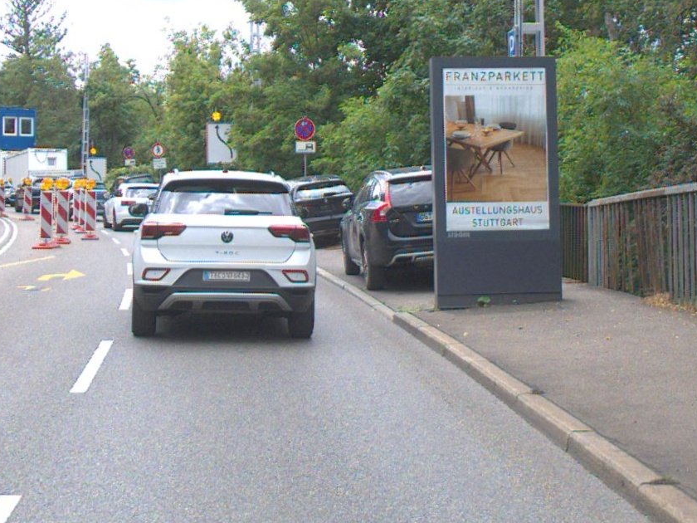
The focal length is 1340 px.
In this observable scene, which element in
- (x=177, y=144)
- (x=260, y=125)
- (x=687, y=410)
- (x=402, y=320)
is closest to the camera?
(x=687, y=410)

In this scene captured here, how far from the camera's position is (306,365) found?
1111 cm

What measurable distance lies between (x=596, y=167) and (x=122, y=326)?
43.1ft

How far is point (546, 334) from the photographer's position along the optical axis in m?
12.0

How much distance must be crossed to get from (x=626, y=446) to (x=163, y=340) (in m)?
6.11

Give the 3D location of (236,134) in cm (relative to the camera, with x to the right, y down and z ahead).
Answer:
(-455, -488, 5398)

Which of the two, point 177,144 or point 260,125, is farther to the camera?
point 177,144

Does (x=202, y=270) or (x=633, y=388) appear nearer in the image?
(x=633, y=388)

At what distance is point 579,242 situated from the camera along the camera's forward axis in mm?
17657

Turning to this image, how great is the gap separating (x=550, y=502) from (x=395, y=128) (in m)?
27.4

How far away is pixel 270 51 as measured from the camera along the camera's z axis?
52758mm

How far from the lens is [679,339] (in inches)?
437

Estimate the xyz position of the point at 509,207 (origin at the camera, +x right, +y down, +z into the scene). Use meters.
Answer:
(1.78, -0.57, 14.79)

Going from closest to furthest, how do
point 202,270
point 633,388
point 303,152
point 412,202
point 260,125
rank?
point 633,388
point 202,270
point 412,202
point 303,152
point 260,125

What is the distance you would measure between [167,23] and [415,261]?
52.1m

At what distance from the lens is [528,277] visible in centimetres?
1479

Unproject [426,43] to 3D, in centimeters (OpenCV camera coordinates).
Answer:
(193, -511, 3284)

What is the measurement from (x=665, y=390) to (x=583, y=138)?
1393 centimetres

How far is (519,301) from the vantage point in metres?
14.7

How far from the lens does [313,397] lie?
31.2ft

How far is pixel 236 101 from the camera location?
53591 millimetres

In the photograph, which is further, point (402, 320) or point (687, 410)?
point (402, 320)

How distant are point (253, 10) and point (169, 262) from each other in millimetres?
35720
